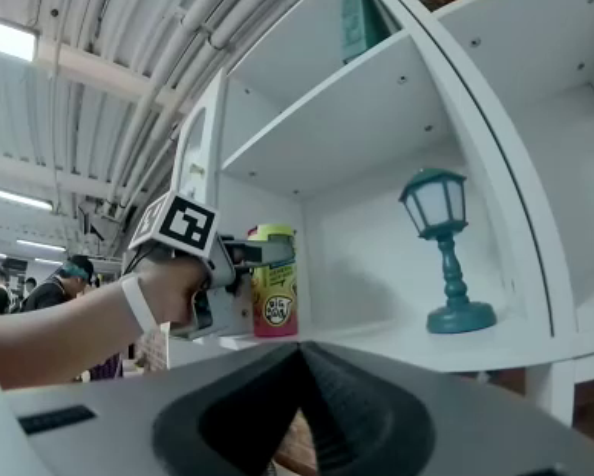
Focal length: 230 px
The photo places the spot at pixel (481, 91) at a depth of 14 centimeters.
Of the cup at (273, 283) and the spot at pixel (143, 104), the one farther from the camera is the spot at pixel (143, 104).
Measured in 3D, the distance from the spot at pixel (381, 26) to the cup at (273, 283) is 46 centimeters.
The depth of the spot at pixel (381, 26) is 28 centimeters.
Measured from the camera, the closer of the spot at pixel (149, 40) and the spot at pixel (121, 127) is the spot at pixel (149, 40).
